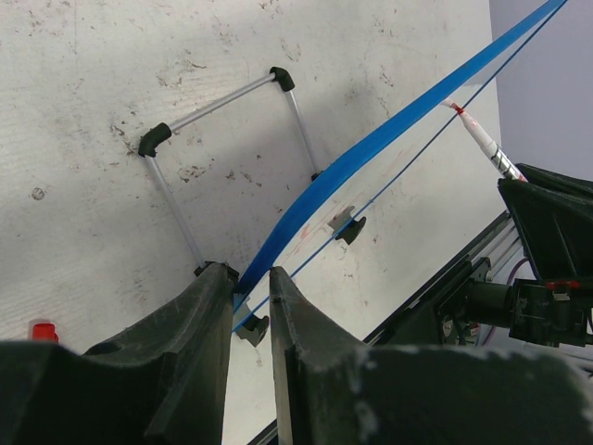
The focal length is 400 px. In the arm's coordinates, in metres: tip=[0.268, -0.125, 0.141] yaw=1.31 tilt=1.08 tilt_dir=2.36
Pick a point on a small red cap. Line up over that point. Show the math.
Small red cap: pixel (44, 331)
Spot straight below the gripper: (108, 252)
Gap right in the picture ≈ -0.037 m
Gap up in the picture ≈ -0.043 m
Picture right, in the arm's axes = (cos(yaw), sin(yaw)) = (cos(1.31), sin(1.31)) = (0.258, 0.966)
Picture up, in the arm's axes = (-sin(yaw), cos(yaw)) = (-0.966, 0.258)
Move = gap right × picture right + gap up × picture up = -0.037 × (0.258, 0.966) + (-0.043) × (-0.966, 0.258) = (0.032, -0.047) m
Target = tip + move = (0.268, -0.125) + (0.032, -0.047) = (0.300, -0.172) m
Length of the move = √(0.032² + (-0.047)²) = 0.057 m
Lined up already (within 0.02 m)? 0.057 ≥ 0.02, so no
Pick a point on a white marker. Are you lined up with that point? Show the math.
White marker: pixel (488, 146)
Spot straight below the gripper: (108, 252)
Gap right in the picture ≈ 0.209 m
Gap up in the picture ≈ 0.072 m
Picture right, in the arm's axes = (cos(yaw), sin(yaw)) = (cos(1.31), sin(1.31)) = (0.258, 0.966)
Picture up, in the arm's axes = (-sin(yaw), cos(yaw)) = (-0.966, 0.258)
Move = gap right × picture right + gap up × picture up = 0.209 × (0.258, 0.966) + 0.072 × (-0.966, 0.258) = (-0.016, 0.220) m
Target = tip + move = (0.268, -0.125) + (-0.016, 0.220) = (0.252, 0.095) m
Length of the move = √((-0.016)² + 0.220²) = 0.221 m
Lined up (within 0.02 m)? 0.221 ≥ 0.02, so no
